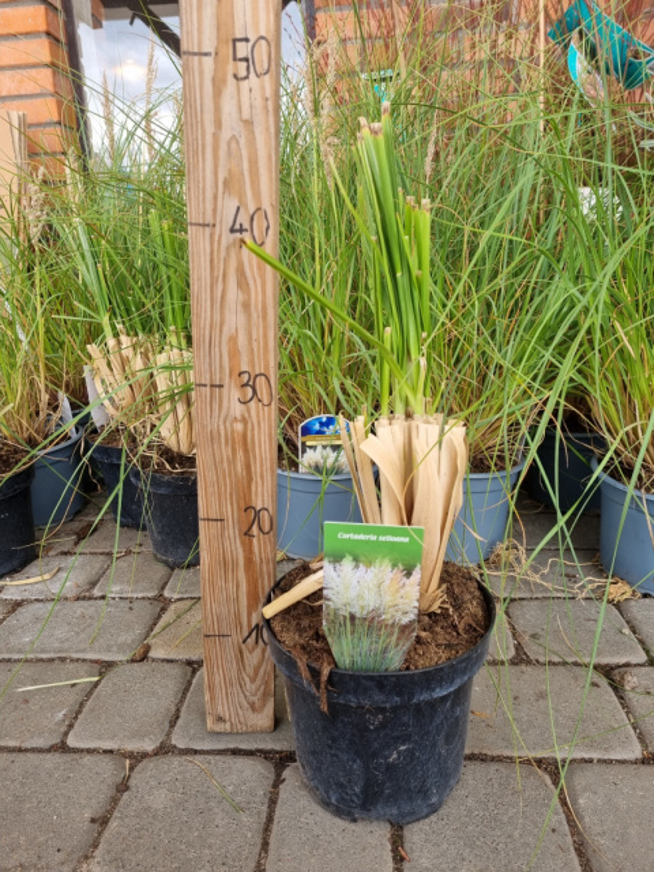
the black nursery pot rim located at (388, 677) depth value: 29.7 in
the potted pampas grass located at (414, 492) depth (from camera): 32.2 in
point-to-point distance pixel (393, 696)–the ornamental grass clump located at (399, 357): 10.3 in
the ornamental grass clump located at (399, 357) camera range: 31.3 in
